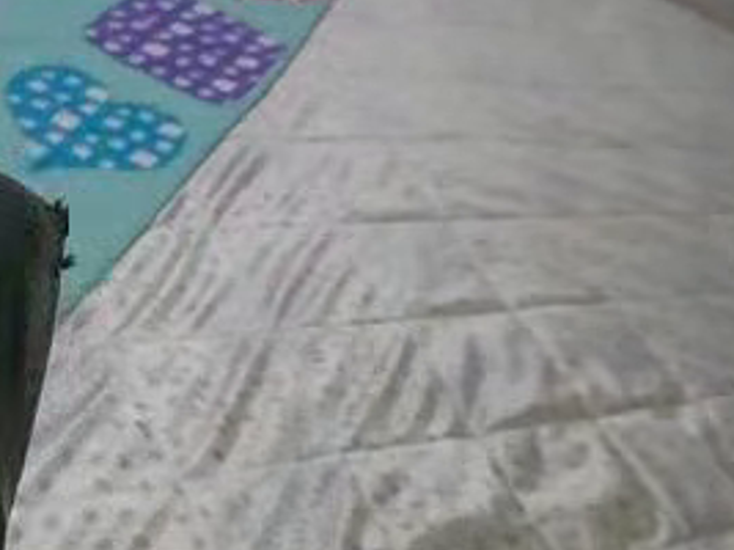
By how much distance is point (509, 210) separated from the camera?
2.846 feet

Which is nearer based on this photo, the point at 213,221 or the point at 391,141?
the point at 213,221

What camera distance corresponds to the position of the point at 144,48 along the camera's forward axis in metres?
0.844

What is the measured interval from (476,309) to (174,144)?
0.238 m

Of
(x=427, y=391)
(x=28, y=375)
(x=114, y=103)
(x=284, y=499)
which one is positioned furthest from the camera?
(x=114, y=103)

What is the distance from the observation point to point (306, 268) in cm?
72.7

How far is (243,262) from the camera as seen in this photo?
0.708 metres

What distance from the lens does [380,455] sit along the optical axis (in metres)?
0.632

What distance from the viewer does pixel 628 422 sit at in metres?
0.732

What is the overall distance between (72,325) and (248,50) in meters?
0.360

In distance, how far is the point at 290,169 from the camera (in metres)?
0.800

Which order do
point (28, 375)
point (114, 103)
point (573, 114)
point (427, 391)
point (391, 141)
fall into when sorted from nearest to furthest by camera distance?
point (28, 375) → point (427, 391) → point (114, 103) → point (391, 141) → point (573, 114)

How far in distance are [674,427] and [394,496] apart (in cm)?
22.9

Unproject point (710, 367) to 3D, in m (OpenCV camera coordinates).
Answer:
(0.245, 0.065, 0.811)

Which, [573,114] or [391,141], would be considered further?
[573,114]

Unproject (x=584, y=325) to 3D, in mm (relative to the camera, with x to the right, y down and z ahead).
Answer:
(152, 35, 790)

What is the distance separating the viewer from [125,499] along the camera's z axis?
54.9cm

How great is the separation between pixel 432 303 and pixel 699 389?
7.87 inches

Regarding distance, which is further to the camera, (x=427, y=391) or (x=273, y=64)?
(x=273, y=64)

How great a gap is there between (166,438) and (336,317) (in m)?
0.156

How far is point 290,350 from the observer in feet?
2.187

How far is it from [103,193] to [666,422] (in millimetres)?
396

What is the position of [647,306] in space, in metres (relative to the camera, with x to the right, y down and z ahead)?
(0.209, 0.023, 0.841)
